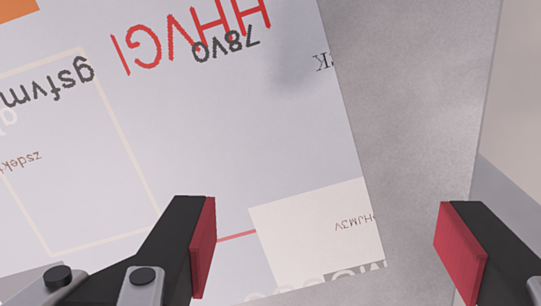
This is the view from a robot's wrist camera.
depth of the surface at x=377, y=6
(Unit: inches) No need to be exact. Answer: The depth is 6 inches.
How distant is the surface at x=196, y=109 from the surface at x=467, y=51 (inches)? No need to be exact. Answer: Approximately 4 inches.
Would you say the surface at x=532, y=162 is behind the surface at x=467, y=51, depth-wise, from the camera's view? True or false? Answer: true
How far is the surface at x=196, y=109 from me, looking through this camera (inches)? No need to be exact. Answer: 6 inches, roughly.
